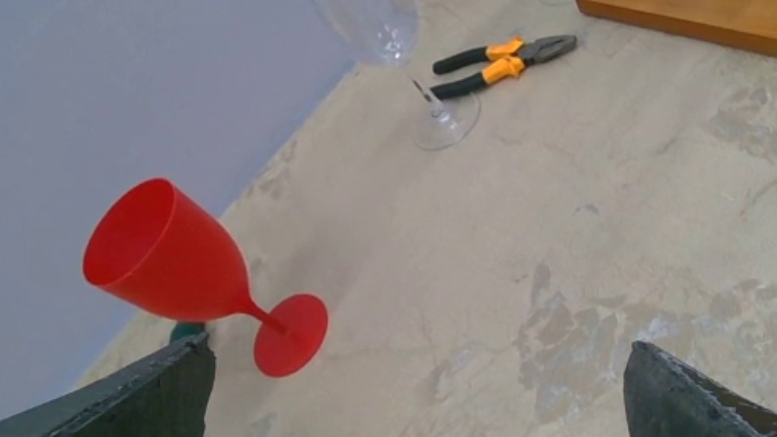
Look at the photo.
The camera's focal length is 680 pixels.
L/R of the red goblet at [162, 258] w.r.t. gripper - Left
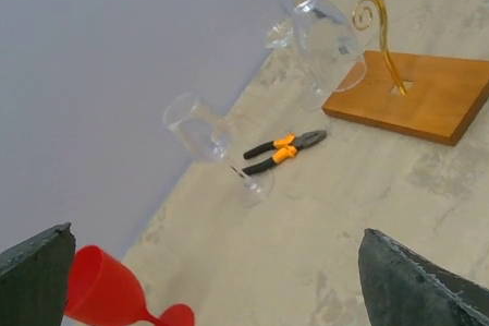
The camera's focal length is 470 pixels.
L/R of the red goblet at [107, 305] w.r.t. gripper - Left
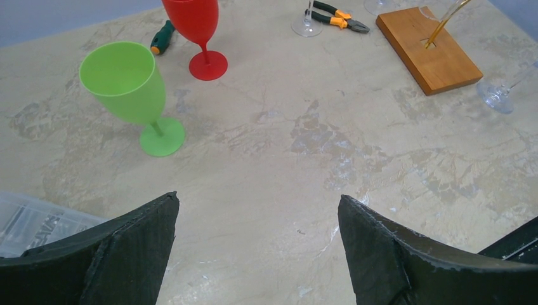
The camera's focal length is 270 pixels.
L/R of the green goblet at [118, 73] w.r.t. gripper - Left
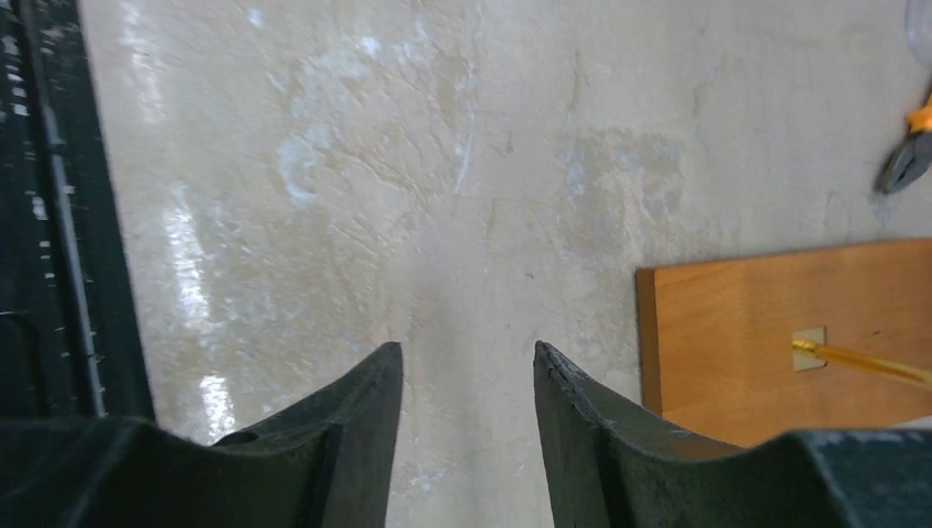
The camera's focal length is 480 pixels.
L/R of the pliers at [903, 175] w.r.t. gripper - Right
